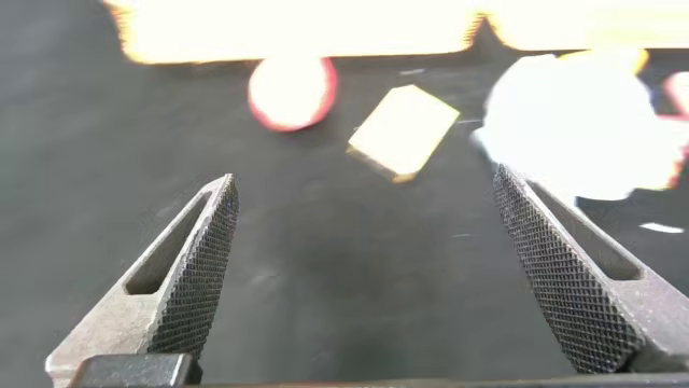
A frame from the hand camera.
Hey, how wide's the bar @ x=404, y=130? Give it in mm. 80mm
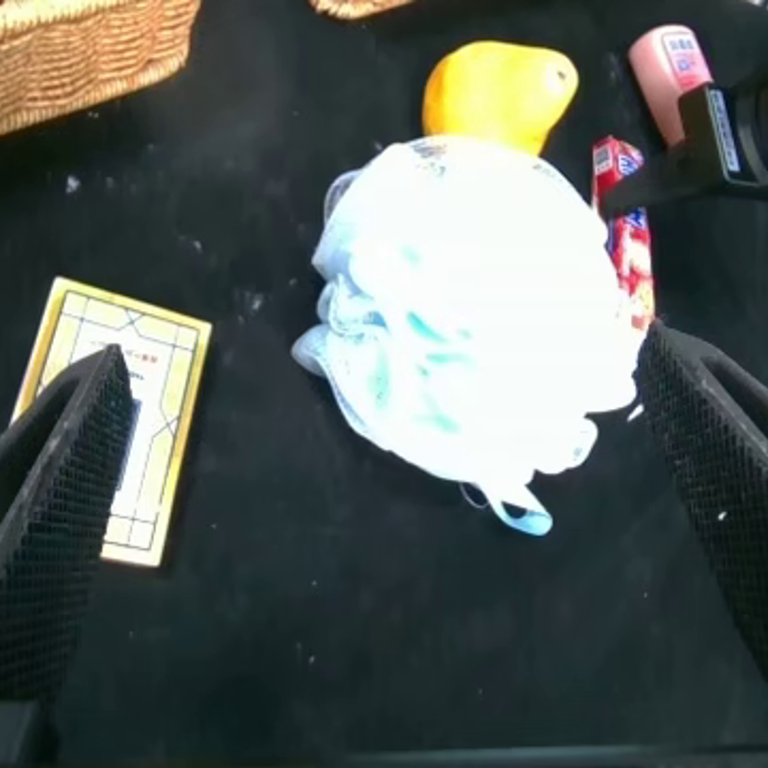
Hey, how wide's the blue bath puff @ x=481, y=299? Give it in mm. 150mm
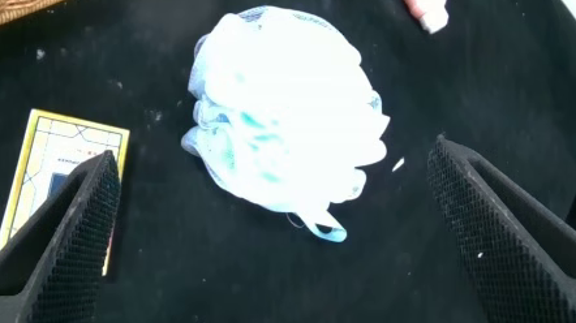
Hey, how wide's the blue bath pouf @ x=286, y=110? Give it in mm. 149mm
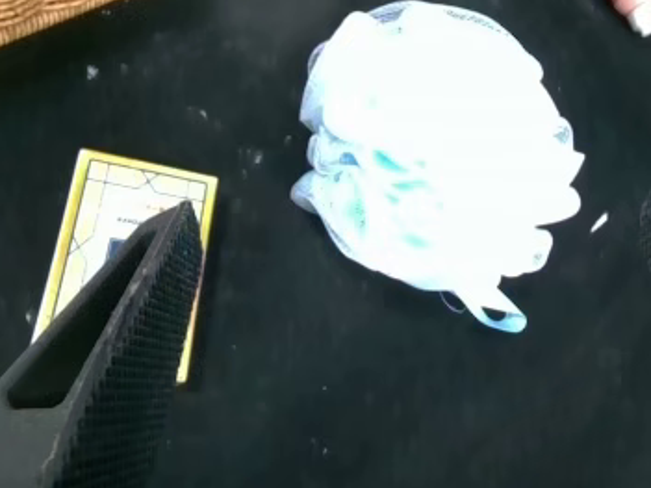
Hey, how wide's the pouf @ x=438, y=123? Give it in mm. 150mm
